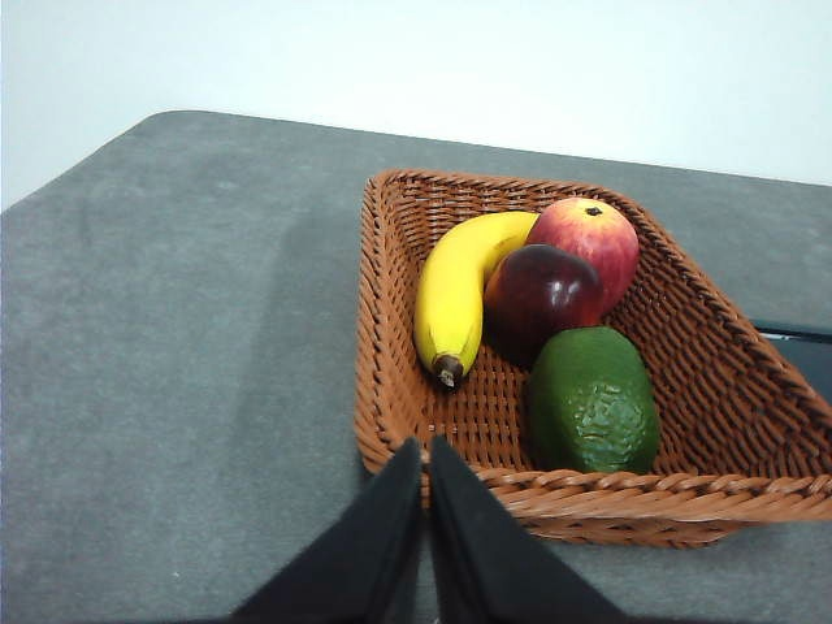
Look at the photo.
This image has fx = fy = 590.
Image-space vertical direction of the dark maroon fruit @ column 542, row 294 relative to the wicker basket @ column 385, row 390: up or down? up
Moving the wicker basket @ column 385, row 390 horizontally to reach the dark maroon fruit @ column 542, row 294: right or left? right
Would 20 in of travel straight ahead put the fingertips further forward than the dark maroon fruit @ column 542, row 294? Yep.
